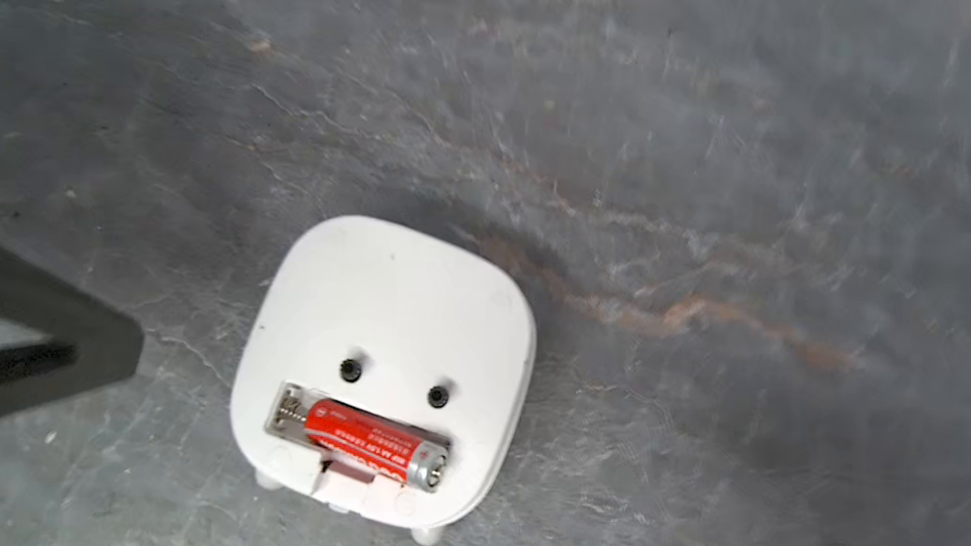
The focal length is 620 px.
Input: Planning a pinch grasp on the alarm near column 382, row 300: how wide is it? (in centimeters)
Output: ~9.1 centimeters.
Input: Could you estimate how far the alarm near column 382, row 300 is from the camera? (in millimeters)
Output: ~205 millimeters.
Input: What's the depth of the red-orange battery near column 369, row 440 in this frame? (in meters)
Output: ~0.195 meters.
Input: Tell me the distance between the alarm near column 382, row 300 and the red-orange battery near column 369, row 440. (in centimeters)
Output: ~4.3 centimeters.
